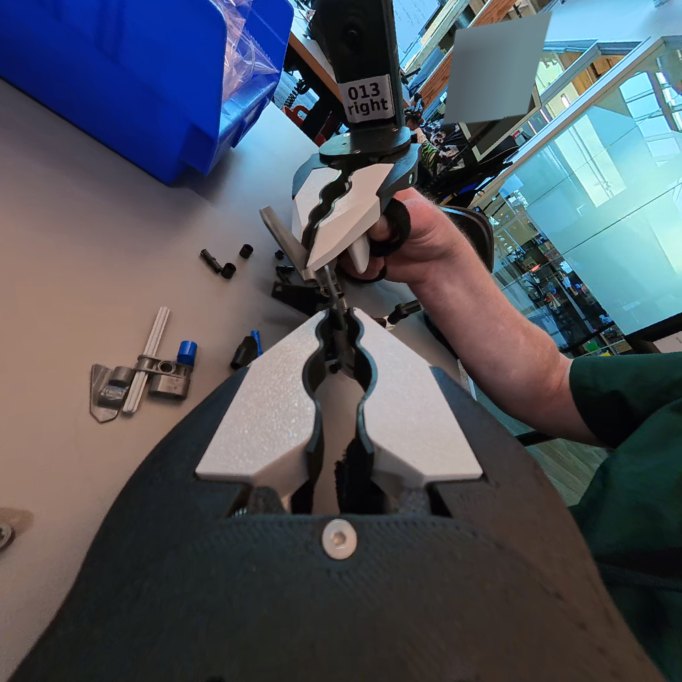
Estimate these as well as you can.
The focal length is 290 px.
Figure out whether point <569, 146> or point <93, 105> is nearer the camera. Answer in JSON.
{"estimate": "point <93, 105>"}

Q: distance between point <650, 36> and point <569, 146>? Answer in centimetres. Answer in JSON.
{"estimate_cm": 92.8}

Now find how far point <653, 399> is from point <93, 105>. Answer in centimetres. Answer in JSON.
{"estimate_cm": 51.1}

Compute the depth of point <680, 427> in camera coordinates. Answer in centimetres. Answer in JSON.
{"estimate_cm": 25.4}

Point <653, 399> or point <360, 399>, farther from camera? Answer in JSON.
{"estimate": "point <653, 399>"}

